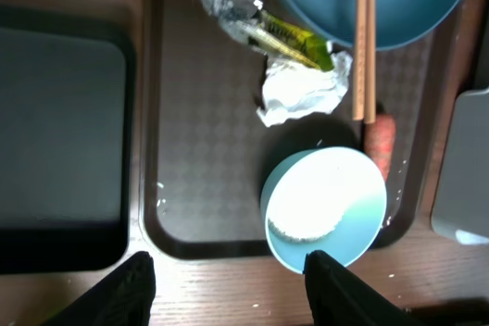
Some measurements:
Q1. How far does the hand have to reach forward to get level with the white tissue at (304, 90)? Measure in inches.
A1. 7.1 in.

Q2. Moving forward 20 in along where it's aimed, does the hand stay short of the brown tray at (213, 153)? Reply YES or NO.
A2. NO.

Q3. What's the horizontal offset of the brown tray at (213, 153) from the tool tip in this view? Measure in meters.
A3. 0.012 m to the left.

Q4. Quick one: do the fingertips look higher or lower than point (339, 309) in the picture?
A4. Higher.

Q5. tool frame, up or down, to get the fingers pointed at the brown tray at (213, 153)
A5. Down.

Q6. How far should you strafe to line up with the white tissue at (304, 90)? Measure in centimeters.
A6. 6.5 cm to the right.

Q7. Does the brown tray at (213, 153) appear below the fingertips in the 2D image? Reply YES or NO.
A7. NO.

